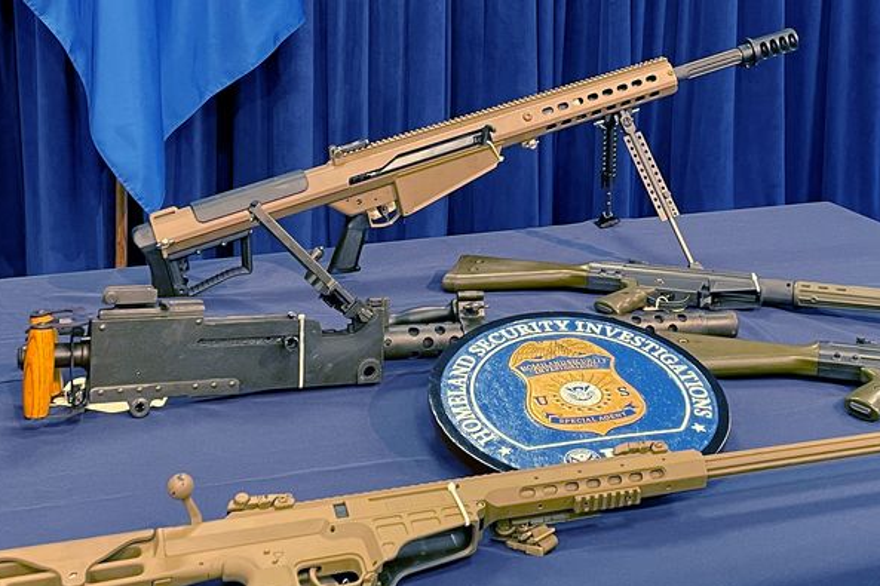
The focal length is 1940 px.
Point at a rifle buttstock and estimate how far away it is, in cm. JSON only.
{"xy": [512, 275], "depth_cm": 320.7}
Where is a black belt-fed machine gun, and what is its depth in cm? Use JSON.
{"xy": [223, 347], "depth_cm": 271.5}
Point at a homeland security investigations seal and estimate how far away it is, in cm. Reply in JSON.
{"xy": [570, 390], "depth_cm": 263.6}
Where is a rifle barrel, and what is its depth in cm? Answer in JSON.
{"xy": [874, 442], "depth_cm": 243.4}
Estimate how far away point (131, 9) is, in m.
3.710
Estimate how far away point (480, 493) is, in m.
2.312
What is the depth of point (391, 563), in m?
2.267
